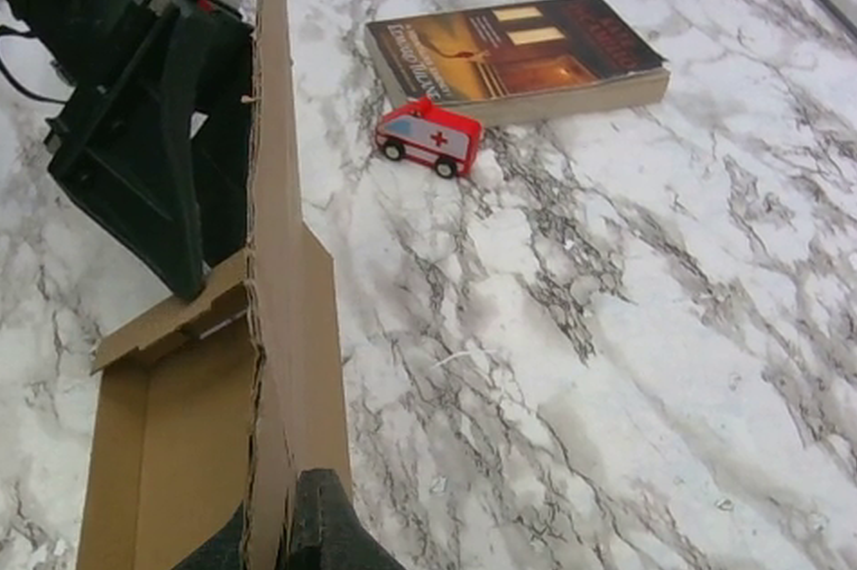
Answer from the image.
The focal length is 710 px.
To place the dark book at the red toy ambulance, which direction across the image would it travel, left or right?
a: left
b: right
a
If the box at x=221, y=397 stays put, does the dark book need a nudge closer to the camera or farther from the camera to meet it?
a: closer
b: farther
a
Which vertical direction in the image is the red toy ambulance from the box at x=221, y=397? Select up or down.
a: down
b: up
b
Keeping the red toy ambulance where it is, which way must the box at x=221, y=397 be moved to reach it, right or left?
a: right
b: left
a
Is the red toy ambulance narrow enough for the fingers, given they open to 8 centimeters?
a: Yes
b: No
a
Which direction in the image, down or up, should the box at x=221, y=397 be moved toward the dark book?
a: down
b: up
b
